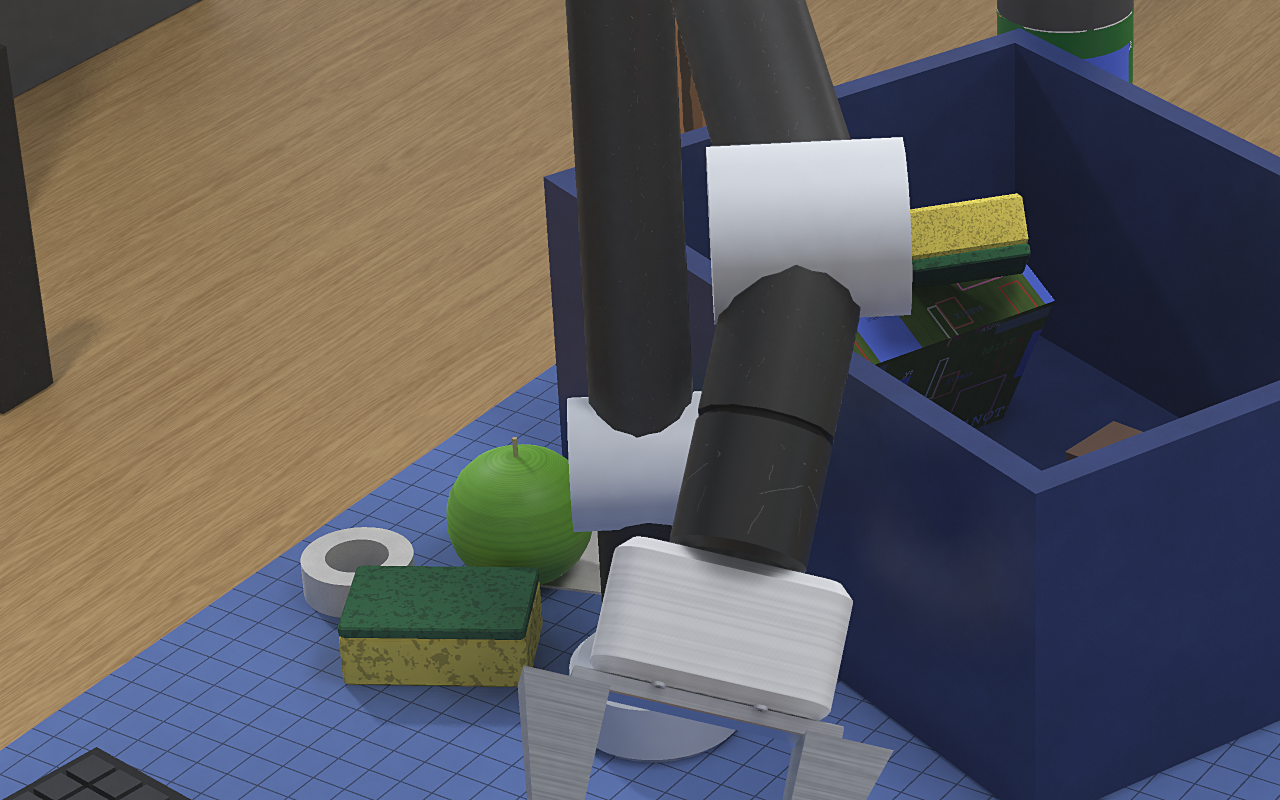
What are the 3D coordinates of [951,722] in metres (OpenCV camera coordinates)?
(0.141, 0.146, 1.699)

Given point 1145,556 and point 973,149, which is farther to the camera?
point 973,149

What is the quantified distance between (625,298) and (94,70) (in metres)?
2.76

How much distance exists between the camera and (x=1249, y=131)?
401.4 centimetres

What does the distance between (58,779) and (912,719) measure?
1.283 feet

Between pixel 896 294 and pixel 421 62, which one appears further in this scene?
pixel 421 62

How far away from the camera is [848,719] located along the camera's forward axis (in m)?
1.75

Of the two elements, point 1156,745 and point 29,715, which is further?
point 29,715

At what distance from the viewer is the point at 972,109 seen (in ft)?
6.58

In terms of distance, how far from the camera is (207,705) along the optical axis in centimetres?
178.7

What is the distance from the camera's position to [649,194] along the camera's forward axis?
1.63 meters

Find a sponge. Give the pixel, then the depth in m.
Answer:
(440, 625), 1.777 m

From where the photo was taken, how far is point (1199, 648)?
1678mm

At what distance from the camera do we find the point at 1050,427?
197.5cm

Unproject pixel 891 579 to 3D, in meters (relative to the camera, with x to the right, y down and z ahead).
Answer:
(0.114, 0.082, 1.707)

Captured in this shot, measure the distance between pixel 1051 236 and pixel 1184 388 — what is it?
4.77 inches

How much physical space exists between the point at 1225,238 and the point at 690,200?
27.2 cm

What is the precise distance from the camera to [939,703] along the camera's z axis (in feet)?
5.59
